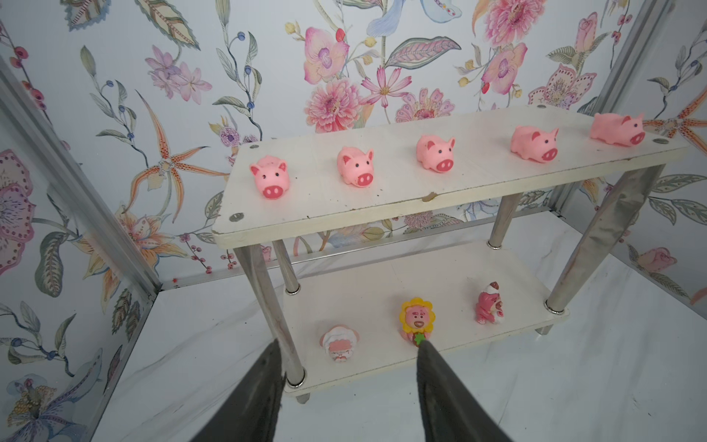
Which lies at the greater depth: the surface at [553, 64] or the two-tier white chrome-legged rack @ [390, 191]?
Answer:
the surface at [553, 64]
Which lies at the greater depth: the surface at [577, 72] or the surface at [604, 333]?
Answer:
the surface at [577, 72]
Which lies at the greater depth: the surface at [210, 307] or the surface at [529, 118]?
Answer:
the surface at [210, 307]
From the camera, how far is the surface at [403, 29]?
Answer:
47.0 centimetres
How far into the scene is the surface at [240, 92], counting from the camera?
Answer:
46.3 centimetres
